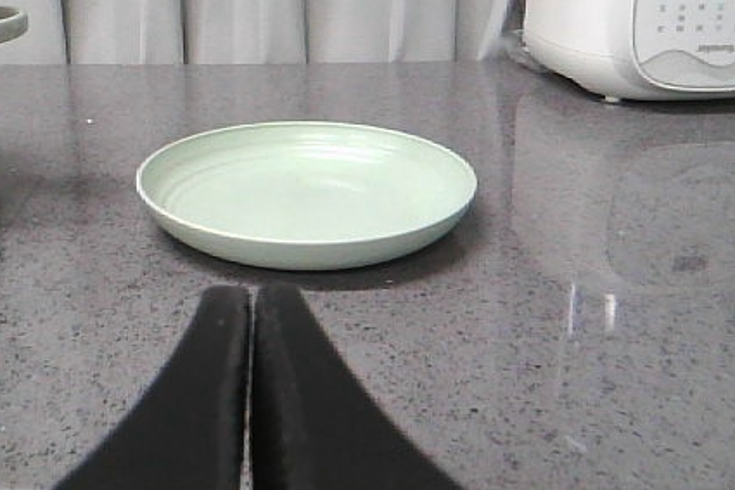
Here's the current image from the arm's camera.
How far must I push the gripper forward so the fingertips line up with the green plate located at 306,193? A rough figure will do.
Roughly 37 cm.

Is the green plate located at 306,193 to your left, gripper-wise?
No

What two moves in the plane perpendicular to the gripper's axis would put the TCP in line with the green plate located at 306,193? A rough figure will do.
Right: 4 cm, then down: 15 cm.

